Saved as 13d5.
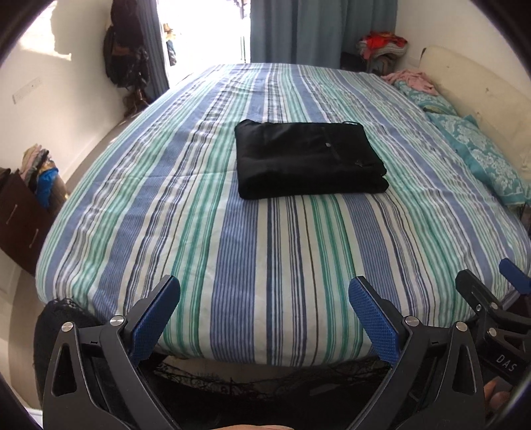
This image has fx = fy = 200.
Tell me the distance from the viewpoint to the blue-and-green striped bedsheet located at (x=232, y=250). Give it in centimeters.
Approximately 27.7 cm
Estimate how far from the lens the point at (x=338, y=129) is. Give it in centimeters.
Approximately 40.4 cm
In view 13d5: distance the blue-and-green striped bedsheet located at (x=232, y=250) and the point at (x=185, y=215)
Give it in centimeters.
Approximately 11.2 cm
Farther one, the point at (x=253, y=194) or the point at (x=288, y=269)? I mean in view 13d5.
The point at (x=253, y=194)
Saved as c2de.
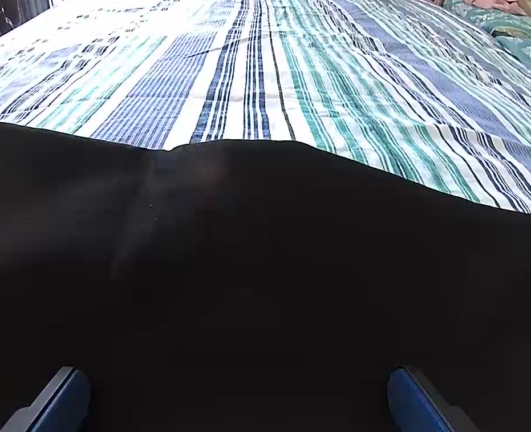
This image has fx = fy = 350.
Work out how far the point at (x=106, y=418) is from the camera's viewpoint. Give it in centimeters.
Approximately 8.4 cm
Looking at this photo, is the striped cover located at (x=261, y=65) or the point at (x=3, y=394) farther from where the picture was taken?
The striped cover located at (x=261, y=65)
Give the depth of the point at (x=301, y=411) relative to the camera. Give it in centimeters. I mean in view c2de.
Approximately 9.1 cm
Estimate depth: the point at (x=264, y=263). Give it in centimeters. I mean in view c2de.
Approximately 11.9 cm
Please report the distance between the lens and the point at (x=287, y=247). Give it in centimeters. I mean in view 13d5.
Approximately 28.2 cm
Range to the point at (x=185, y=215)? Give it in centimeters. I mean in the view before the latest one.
Approximately 32.6 cm
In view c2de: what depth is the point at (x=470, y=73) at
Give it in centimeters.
Approximately 45.7 cm
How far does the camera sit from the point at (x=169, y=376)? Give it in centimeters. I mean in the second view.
Approximately 9.5 cm
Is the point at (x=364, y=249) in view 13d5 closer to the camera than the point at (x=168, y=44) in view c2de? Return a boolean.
True
